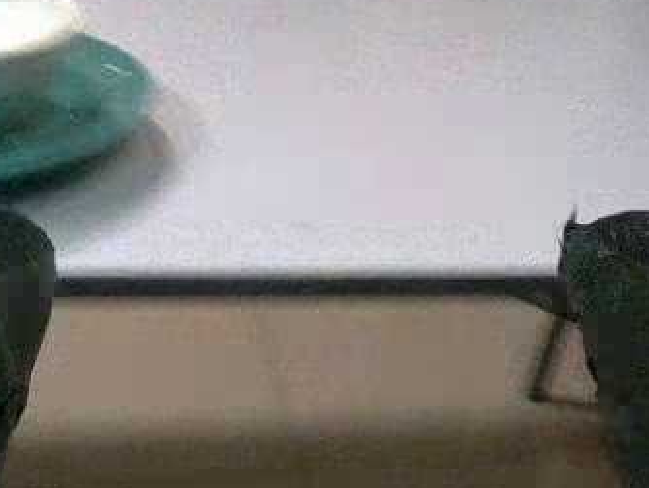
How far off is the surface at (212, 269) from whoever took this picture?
31 centimetres.

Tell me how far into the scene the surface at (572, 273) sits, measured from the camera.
10 centimetres.

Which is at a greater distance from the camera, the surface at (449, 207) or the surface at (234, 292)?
The surface at (449, 207).

